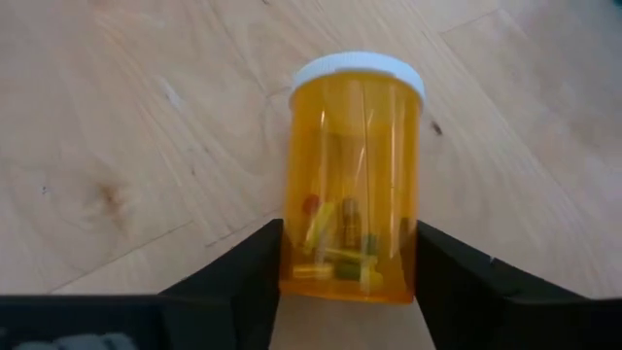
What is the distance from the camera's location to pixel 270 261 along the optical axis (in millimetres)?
83

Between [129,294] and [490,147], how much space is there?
15.2cm

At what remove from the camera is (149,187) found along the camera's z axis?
11.0cm

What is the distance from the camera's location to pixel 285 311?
105 millimetres

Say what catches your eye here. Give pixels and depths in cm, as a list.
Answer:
- orange medicine bottle (351, 175): 8.5 cm

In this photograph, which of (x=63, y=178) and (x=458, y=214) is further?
(x=458, y=214)

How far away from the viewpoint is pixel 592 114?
159 millimetres

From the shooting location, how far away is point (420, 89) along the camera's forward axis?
0.098 metres

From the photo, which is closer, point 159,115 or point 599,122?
point 159,115

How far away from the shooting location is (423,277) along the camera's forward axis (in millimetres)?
89

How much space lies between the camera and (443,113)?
5.61 inches

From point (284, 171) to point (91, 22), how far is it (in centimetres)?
10.0

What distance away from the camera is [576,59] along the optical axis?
17.1cm

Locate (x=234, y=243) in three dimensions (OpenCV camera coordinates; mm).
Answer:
(-27, 23, 109)

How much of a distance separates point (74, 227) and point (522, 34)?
224mm

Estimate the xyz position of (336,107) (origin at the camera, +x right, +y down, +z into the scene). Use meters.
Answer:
(0.007, -0.019, 0.088)

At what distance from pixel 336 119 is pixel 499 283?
0.179ft
